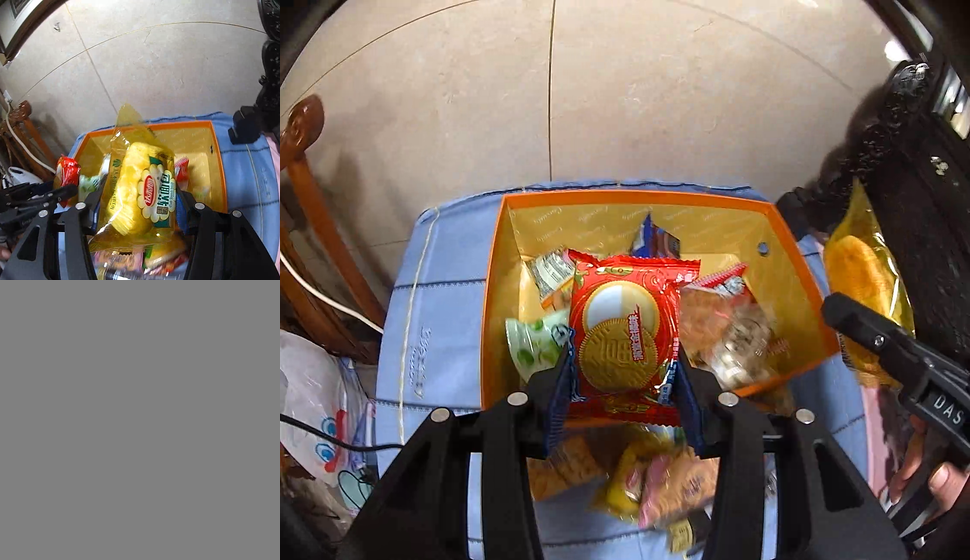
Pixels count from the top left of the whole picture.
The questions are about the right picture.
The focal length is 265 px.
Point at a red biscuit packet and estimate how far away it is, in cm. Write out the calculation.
Location: (625, 322)
Endpoints: (619, 420), (634, 256)
Apparent size = sqrt((634 - 619)**2 + (420 - 256)**2) = 165 px
Physical size ~ 6.9 cm
Depth = focal length * physical size / apparent size = 265 * 6.9 / 165 = 11.1 cm
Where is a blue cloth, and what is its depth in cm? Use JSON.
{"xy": [439, 301], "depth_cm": 29.1}
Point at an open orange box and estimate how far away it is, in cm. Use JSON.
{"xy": [638, 195], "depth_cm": 27.5}
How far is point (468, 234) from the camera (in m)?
0.35
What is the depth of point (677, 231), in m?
0.33
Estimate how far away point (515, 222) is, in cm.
27.3
